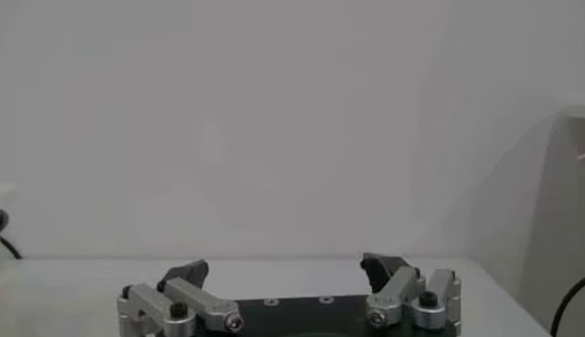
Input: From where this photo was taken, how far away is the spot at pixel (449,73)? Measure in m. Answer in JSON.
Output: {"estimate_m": 0.53}
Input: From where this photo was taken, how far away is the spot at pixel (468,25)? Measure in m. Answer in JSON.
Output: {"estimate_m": 0.51}
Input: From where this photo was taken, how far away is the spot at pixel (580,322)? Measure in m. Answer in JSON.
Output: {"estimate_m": 0.56}
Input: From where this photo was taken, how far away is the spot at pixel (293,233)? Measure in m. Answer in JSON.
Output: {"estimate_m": 0.59}
